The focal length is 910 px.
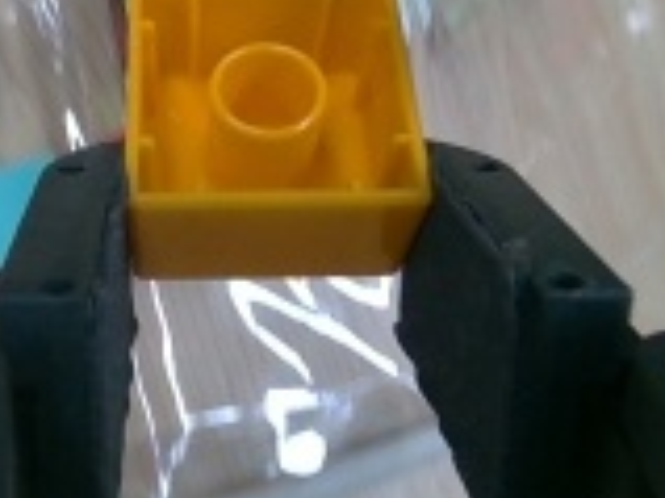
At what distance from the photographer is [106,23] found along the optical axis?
251 millimetres

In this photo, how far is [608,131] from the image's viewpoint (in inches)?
12.65

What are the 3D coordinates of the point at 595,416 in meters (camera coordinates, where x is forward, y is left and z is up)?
(0.074, -0.019, -0.012)

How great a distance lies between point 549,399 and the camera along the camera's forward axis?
0.07 meters

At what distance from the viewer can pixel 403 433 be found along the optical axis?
27.6cm

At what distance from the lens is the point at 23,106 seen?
24.0cm

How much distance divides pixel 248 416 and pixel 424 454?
5.4cm

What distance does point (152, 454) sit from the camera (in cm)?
24.8

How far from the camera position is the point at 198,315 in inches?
10.09

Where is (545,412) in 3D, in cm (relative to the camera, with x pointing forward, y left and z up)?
(7.3, -1.6, -1.2)

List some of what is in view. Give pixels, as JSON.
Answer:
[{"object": "orange block", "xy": [273, 127]}]

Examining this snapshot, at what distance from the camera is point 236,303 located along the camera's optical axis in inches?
10.27
